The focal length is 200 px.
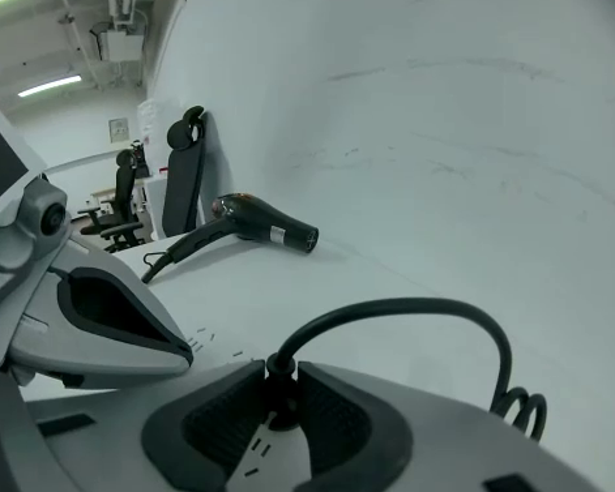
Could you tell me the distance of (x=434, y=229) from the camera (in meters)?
0.26

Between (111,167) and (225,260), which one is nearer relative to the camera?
(225,260)

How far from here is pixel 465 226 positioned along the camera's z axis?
22.6 cm

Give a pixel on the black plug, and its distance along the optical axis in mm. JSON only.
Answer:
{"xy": [278, 388], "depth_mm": 89}

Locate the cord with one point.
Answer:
[421, 309]

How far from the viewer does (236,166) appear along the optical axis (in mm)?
643

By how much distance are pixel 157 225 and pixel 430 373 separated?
140.6 cm

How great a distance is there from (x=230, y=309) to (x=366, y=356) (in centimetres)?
15.6

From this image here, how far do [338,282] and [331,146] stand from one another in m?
0.25

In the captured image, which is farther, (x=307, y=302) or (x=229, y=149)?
(x=229, y=149)

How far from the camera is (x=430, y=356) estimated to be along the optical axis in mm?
169

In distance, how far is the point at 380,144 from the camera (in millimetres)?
286

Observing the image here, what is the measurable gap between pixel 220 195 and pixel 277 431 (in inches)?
35.02

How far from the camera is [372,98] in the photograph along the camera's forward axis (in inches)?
10.62

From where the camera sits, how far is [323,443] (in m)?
0.06

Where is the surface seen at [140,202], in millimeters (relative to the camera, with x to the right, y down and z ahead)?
(-2820, -815, 2699)

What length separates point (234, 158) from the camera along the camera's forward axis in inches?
25.30

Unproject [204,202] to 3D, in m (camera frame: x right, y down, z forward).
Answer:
(-0.580, -0.256, 1.033)

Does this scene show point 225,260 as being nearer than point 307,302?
No

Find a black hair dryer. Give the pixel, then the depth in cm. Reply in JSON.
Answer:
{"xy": [261, 223], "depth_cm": 34.7}
